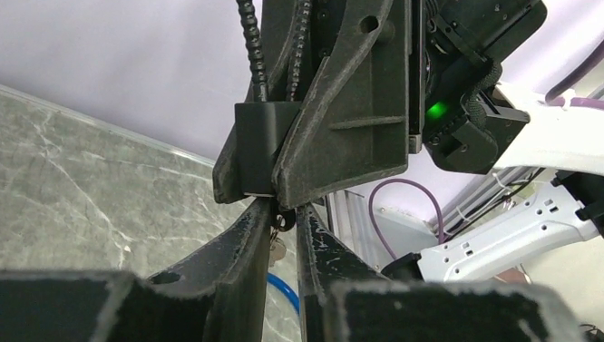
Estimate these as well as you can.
Is the surface at (215, 20) farther from the camera than the surface at (535, 230), or is it the other way around? the surface at (215, 20)
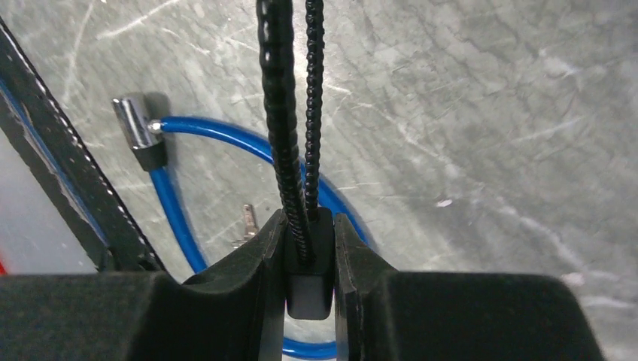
Is the surface at (542, 251) farther from the camera than the surface at (57, 263), or is it the other way around? the surface at (57, 263)
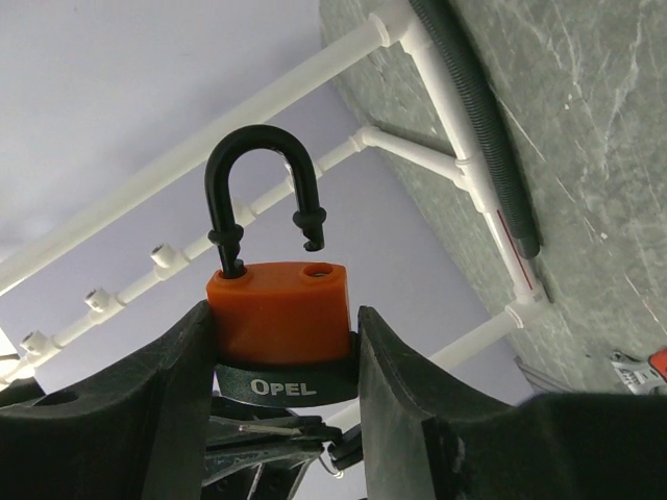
Is the surface at (386, 225) farther from the camera than the surface at (618, 96), or is it the other way around? the surface at (386, 225)
